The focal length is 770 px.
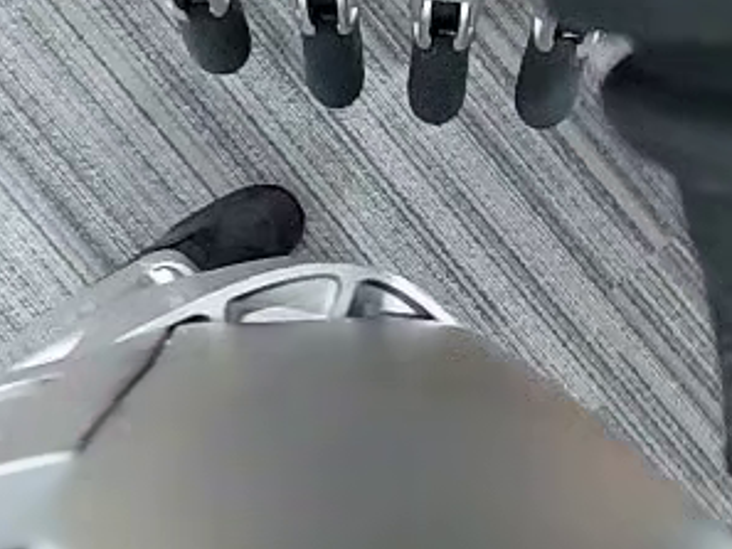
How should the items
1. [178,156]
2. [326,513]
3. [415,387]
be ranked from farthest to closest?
[178,156] → [415,387] → [326,513]

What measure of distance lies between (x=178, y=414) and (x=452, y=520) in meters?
0.045

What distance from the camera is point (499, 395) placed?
0.340 ft

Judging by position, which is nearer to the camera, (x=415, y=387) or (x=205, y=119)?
(x=415, y=387)

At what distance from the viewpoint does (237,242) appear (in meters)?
0.563

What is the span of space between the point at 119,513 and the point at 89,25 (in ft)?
1.922

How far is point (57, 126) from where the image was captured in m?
0.589

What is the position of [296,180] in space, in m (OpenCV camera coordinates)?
(-0.054, -0.073, 0.601)

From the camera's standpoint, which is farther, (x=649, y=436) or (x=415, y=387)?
(x=649, y=436)

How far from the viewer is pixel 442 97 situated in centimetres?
19.0

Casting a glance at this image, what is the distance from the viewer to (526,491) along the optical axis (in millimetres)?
81

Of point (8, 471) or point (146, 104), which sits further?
point (146, 104)

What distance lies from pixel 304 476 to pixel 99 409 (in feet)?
0.146

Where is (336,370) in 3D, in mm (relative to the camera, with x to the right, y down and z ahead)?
(-4, 14, 111)

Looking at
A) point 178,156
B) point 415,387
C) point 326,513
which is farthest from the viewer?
point 178,156

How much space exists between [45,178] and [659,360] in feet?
1.632

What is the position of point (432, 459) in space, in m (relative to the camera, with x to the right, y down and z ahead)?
(0.008, 0.021, 0.087)

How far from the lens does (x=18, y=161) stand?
585mm

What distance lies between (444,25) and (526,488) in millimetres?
114

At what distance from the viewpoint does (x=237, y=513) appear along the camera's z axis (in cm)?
8.1

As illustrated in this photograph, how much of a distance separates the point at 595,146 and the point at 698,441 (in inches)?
9.95

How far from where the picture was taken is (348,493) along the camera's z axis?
8.2cm

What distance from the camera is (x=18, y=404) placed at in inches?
5.14
